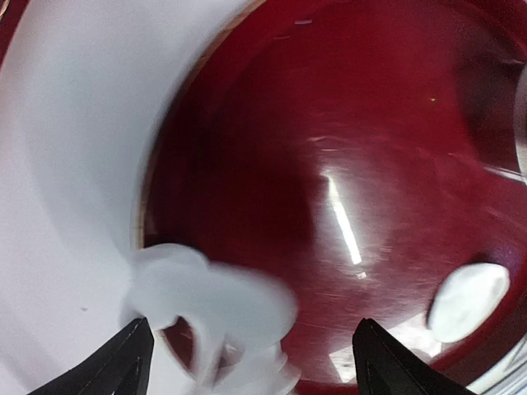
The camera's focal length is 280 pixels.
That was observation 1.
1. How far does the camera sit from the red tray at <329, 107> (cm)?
11.3 cm.
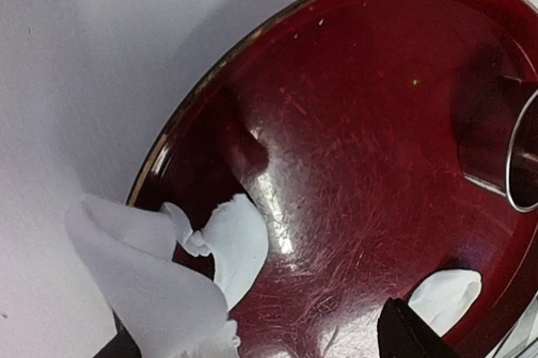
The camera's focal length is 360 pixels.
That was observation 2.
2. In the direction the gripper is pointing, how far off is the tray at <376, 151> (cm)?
8.1 cm.
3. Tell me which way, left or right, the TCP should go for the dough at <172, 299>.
Left.
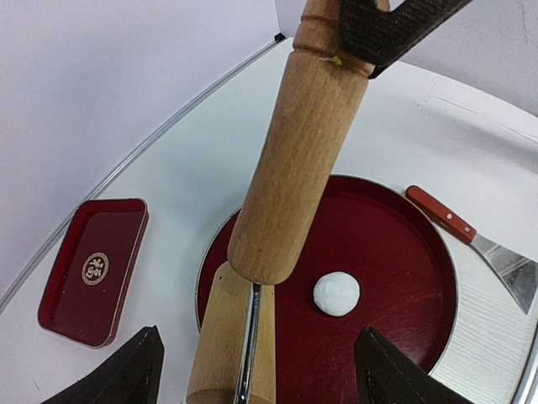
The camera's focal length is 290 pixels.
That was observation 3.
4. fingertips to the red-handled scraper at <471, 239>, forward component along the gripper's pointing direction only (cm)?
18.5 cm.
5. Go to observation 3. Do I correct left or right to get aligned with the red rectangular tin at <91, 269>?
Left.
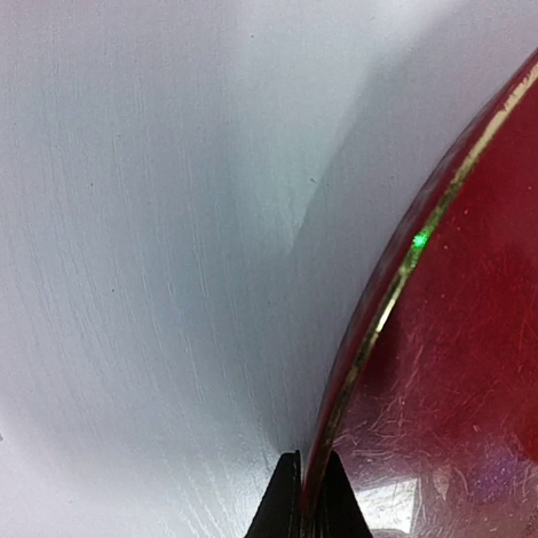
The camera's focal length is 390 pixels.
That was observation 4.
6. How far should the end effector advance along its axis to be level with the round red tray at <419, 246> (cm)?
0.9 cm.
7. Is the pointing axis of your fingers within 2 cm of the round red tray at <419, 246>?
No.
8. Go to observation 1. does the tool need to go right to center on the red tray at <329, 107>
Yes.
